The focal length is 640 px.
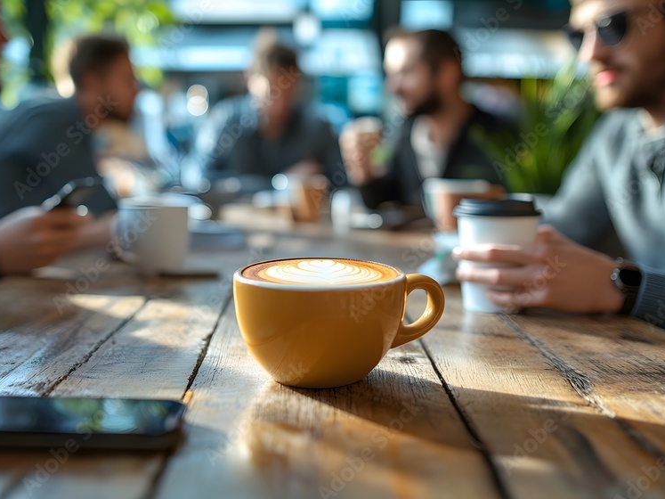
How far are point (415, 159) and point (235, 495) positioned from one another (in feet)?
9.99

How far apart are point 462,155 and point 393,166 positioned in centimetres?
36

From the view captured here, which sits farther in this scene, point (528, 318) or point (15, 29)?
point (15, 29)

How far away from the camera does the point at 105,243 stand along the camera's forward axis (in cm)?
157

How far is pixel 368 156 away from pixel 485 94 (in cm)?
346

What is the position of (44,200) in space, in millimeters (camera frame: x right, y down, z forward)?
(-1078, -185, 2352)

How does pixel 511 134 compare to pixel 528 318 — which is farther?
pixel 511 134

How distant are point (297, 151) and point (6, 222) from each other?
294 cm

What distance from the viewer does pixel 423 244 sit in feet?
5.39

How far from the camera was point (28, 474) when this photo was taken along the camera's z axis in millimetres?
436

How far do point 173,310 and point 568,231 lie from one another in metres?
1.34

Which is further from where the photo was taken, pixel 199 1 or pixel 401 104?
pixel 199 1

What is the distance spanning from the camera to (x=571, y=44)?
1785 mm

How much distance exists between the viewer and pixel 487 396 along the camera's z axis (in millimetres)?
617

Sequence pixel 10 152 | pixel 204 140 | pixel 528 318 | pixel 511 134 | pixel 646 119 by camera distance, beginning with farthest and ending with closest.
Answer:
pixel 204 140, pixel 511 134, pixel 10 152, pixel 646 119, pixel 528 318

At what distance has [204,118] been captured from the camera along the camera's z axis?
6.29 meters

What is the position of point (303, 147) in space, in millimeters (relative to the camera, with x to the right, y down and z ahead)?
(-190, -654, 4109)

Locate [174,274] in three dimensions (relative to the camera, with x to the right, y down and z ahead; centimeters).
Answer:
(-31, 5, 123)

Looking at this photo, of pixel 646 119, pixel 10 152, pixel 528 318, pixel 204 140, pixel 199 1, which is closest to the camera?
pixel 528 318

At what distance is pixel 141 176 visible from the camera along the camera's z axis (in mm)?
2698

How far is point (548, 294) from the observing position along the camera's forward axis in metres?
0.98

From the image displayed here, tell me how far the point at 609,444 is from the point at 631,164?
4.64 feet

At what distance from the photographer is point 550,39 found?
21.0 ft
